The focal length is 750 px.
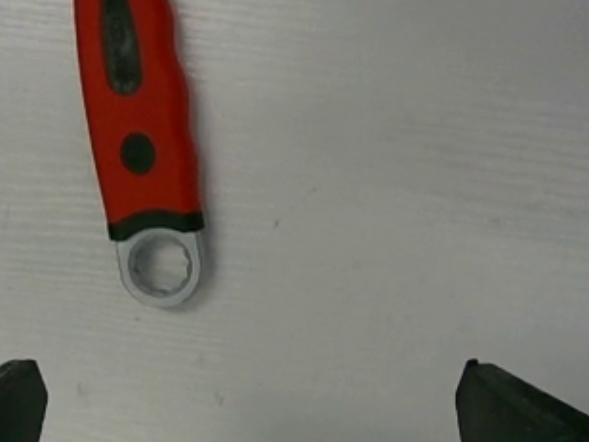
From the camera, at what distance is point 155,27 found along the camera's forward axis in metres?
0.253

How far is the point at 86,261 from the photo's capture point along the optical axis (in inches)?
10.72

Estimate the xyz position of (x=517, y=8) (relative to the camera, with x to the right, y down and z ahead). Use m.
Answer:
(0.072, -0.069, 0.255)

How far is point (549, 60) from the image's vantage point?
0.255 metres

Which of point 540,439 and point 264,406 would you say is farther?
point 264,406

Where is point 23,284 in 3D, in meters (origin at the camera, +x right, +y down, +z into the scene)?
(-0.102, 0.024, 0.275)

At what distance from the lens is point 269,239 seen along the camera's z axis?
266mm

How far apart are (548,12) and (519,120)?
0.117 feet

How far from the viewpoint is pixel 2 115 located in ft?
0.891

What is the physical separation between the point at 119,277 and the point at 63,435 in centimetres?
6.6

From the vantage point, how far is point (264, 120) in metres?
0.264

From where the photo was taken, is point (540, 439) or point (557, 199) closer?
point (540, 439)

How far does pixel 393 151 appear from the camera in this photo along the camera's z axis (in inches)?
10.28

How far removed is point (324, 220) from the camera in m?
0.264

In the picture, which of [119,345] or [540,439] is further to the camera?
[119,345]

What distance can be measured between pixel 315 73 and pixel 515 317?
0.354ft

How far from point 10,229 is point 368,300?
0.441ft
